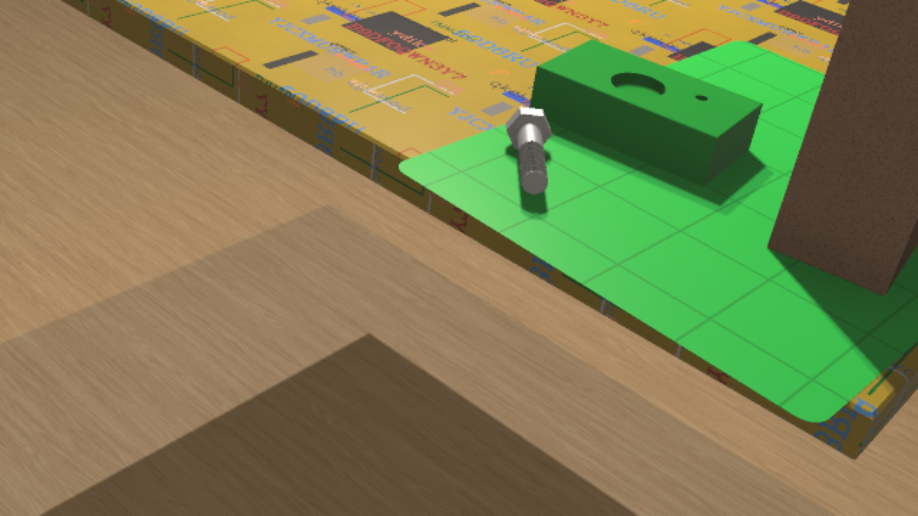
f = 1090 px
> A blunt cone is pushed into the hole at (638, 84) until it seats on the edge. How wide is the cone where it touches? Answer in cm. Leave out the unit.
4
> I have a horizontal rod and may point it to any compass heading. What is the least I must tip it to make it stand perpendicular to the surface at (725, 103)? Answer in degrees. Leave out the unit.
90
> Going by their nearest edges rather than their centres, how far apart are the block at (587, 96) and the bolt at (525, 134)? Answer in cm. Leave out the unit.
3
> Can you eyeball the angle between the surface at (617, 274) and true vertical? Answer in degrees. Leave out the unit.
90
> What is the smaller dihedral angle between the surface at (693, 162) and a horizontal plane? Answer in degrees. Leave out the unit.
90
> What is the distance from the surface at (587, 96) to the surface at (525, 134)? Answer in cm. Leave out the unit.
6
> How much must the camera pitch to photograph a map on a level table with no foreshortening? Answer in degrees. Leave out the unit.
57
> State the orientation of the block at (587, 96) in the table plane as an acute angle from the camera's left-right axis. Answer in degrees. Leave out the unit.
36
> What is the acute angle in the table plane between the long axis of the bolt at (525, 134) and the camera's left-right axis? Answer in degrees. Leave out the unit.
90
